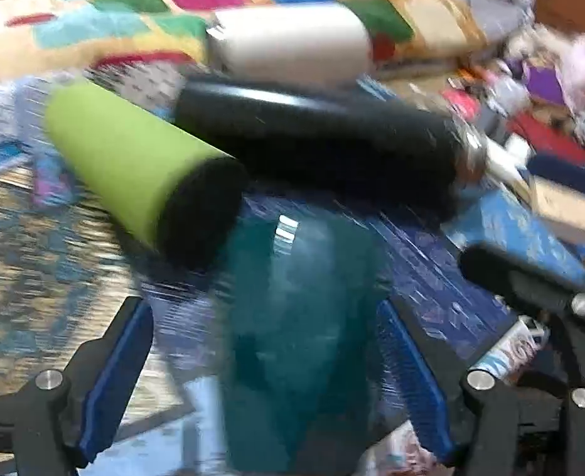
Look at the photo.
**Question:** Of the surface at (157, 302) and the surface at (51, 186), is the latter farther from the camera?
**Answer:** yes

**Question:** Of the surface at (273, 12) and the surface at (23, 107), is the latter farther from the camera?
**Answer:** yes

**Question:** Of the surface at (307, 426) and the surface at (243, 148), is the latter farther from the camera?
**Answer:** yes

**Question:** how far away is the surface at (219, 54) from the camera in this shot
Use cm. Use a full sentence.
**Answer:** The distance from the camera to the surface at (219, 54) comes out to 26.6 cm.

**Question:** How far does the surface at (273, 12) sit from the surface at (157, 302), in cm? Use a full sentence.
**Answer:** The surface at (273, 12) lies at a distance from the surface at (157, 302) of about 24.4 cm.

